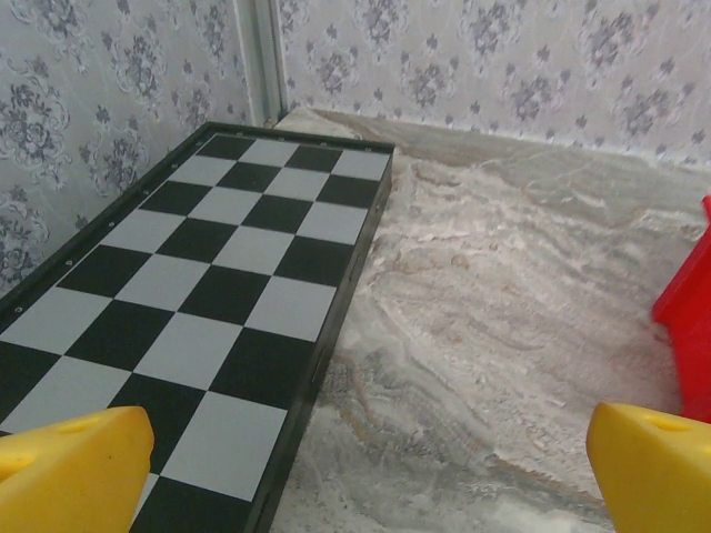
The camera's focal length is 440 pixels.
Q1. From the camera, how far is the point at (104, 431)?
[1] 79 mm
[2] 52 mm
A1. 1

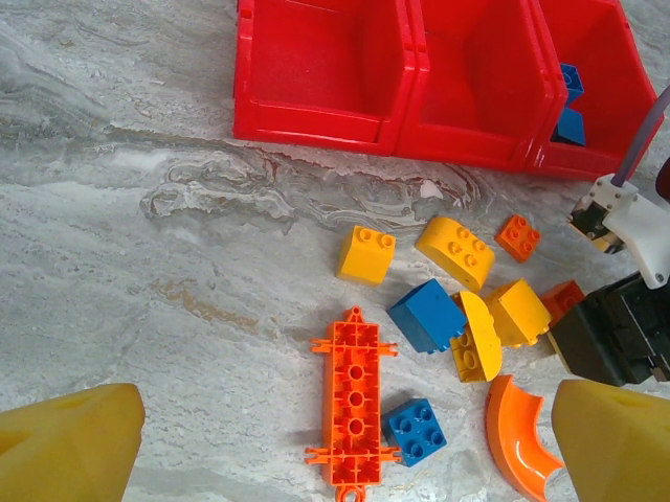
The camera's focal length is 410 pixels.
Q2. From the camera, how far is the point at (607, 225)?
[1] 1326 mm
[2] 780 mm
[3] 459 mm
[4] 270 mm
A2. 4

